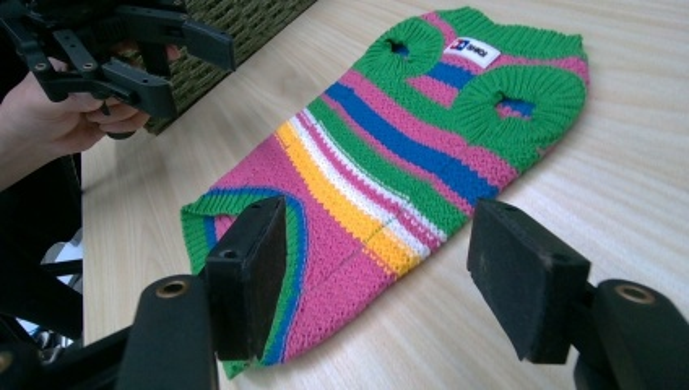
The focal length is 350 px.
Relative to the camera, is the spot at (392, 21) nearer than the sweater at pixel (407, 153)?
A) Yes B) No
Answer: B
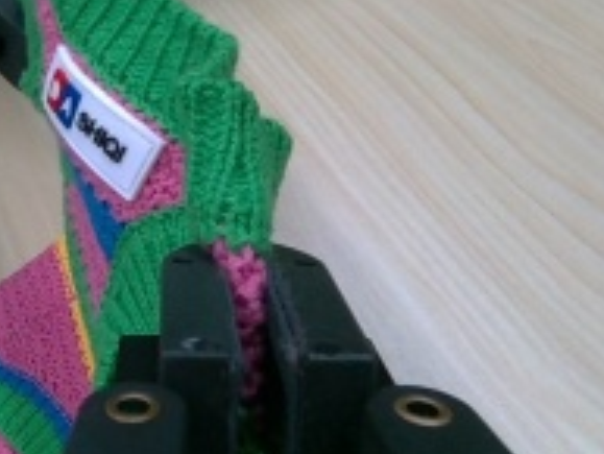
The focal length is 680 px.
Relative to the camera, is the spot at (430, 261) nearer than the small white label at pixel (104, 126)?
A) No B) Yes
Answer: A
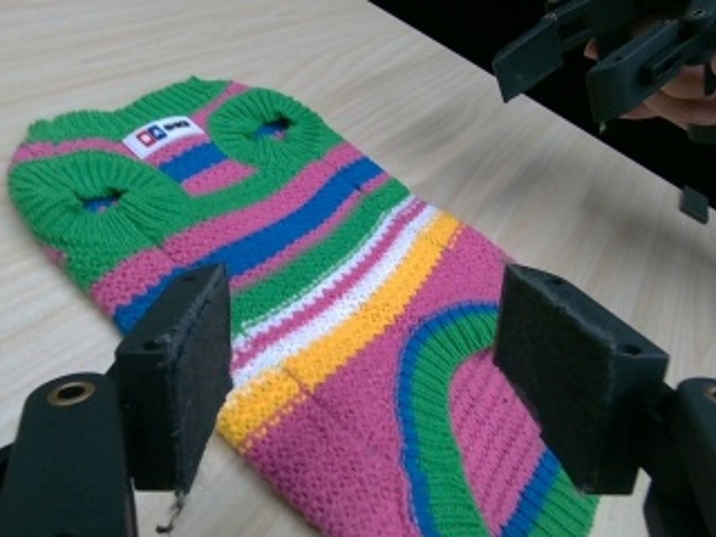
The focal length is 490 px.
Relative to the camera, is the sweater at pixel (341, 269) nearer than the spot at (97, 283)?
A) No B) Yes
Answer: A
